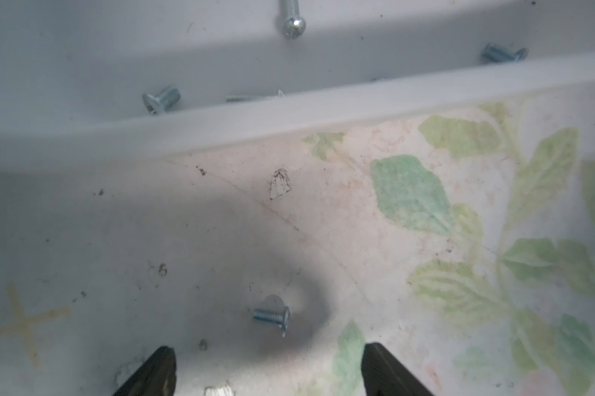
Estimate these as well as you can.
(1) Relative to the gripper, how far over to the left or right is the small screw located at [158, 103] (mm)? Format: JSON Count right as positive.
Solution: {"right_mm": -44}
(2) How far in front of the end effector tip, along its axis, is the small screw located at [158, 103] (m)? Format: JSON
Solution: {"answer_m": 0.041}
